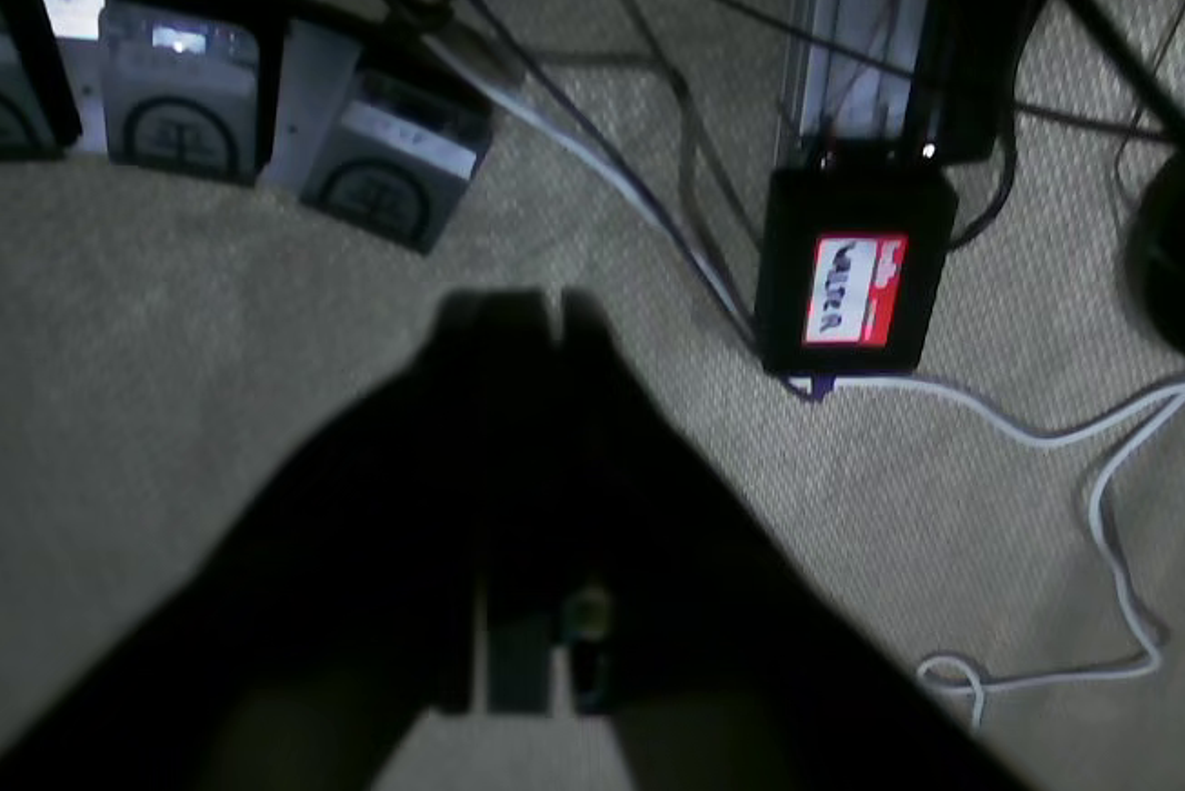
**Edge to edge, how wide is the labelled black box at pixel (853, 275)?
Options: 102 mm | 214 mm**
102 mm

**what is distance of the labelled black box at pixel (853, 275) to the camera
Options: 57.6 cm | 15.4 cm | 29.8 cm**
57.6 cm

